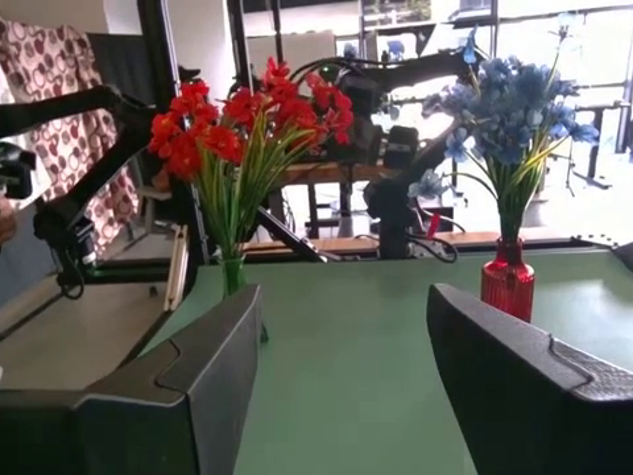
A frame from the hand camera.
1. How far away does the point at 557,129 sit from the point where this was shot?
About 0.384 m
2. What's the depth to the point at 33,272?
About 2.936 m
3. Give me the range from the camera to the point at 499,454.
About 0.075 m
4. Seen from the camera, which is farther off, the point at 223,222 or the point at 172,89?
The point at 172,89
